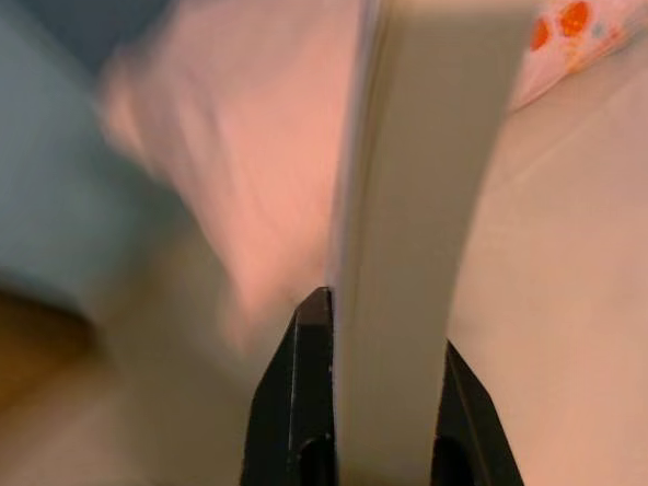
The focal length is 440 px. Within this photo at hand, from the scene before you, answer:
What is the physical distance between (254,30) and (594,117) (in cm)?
35.3

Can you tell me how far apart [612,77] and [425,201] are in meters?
0.520

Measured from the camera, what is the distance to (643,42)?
0.467 metres

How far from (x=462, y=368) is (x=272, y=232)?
32.9 cm

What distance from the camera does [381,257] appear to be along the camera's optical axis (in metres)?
0.056

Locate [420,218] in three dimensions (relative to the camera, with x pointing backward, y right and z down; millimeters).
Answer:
(-54, 12, -3)

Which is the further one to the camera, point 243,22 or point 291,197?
point 243,22

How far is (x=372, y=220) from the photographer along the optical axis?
2.15 inches

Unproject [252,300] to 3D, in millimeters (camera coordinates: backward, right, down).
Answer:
(-407, -65, 52)

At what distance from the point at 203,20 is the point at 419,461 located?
21.66 inches

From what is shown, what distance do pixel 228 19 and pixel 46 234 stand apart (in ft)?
1.797

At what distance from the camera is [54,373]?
2.844 feet

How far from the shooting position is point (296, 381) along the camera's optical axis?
0.071 metres

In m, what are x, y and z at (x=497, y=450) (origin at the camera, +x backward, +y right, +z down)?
(-0.066, 0.026, 0.031)

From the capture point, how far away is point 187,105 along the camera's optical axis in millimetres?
442

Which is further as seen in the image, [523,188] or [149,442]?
[149,442]

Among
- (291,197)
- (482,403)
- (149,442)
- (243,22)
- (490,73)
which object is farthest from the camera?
(149,442)

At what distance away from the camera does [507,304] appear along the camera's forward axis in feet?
1.210

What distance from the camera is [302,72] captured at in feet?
1.373

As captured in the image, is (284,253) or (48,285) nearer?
(284,253)

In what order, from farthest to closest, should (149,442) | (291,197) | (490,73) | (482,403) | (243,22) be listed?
(149,442)
(243,22)
(291,197)
(482,403)
(490,73)

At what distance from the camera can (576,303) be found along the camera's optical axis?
35.3 cm

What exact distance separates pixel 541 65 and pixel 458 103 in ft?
1.481
